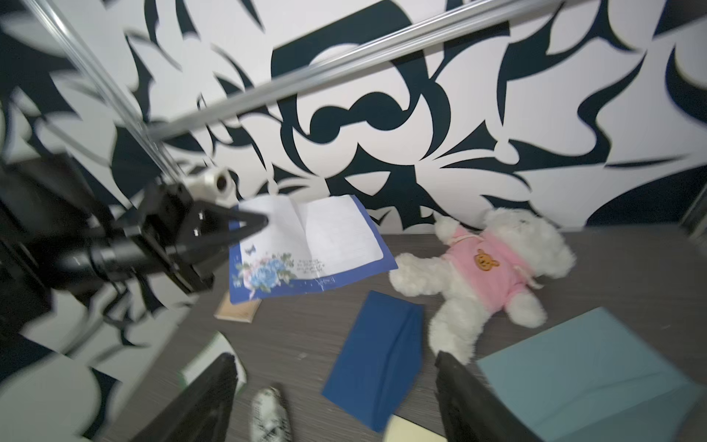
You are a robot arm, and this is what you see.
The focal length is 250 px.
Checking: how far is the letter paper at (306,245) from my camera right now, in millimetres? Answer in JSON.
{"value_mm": 269}
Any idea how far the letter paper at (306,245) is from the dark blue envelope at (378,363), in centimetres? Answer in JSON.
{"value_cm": 30.3}
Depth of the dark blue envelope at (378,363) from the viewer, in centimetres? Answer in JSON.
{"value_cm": 45.2}
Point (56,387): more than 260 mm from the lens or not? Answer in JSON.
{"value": true}
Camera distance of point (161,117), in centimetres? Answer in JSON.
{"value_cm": 67.4}
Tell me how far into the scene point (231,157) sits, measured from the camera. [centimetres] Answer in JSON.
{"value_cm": 70.5}
